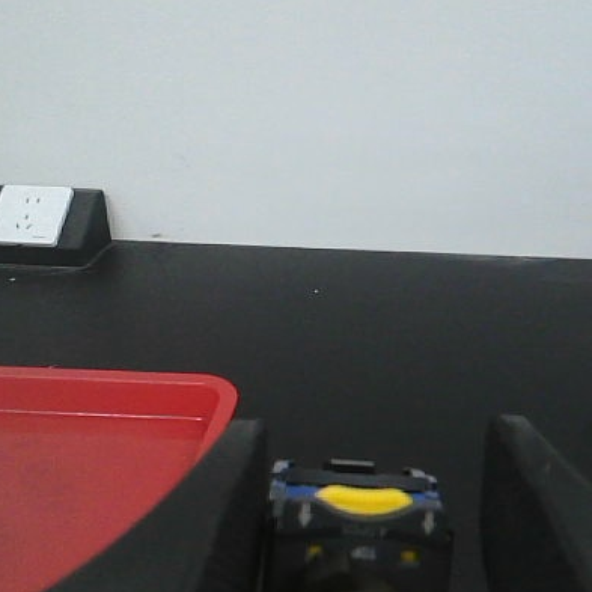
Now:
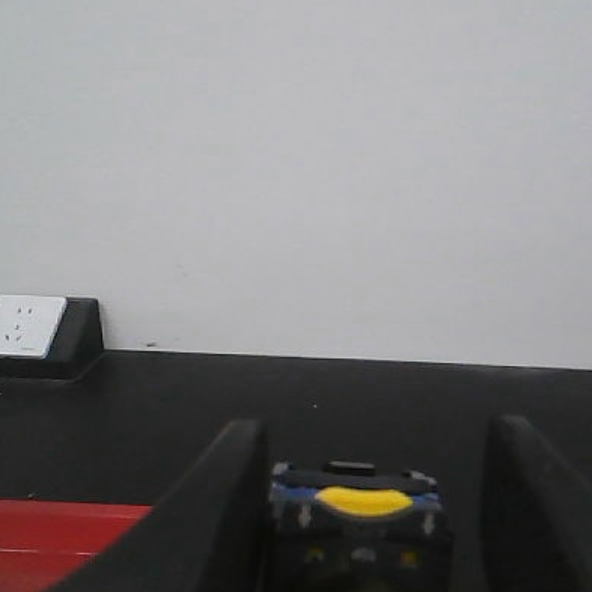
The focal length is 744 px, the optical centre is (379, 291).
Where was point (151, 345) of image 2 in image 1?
[156, 236]
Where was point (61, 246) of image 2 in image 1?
[64, 137]
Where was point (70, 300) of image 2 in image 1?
[76, 191]
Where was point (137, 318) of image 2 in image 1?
[142, 209]
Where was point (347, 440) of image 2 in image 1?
[348, 321]
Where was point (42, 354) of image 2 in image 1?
[53, 242]
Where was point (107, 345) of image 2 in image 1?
[114, 235]
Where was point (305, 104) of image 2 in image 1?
out of view
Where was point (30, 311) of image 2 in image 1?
[38, 200]
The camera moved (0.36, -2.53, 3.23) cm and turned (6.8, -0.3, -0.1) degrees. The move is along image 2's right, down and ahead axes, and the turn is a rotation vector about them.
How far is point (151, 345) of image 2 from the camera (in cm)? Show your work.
In image 1: (156, 236)
Lens distortion: small
Corrected for the turn = (156, 236) rotated by (-6.8, 0.3, 0.1) degrees = (161, 324)
Parallax in y = 324 - 345 = -21 px
Pixels from centre = 324 - 291 = 33 px
Depth = (focal length × move down - pixels from centre × move ahead) / parallax = (744 × (-2.53) - 33 × 3.23) / (-21) = (-1882.32 - 106.59) / (-21) = -1988.91 / (-21) = 94.7 cm
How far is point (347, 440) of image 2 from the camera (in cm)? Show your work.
In image 1: (348, 321)
Lens distortion: small
Corrected for the turn = (348, 321) rotated by (-6.8, 0.3, 0.1) degrees = (351, 410)
Parallax in y = 410 - 440 = -30 px
Pixels from centre = 410 - 291 = 119 px
Depth = (focal length × move down - pixels from centre × move ahead) / parallax = (744 × (-2.53) - 119 × 3.23) / (-30) = (-1882.32 - 384.37) / (-30) = -2266.69 / (-30) = 75.6 cm
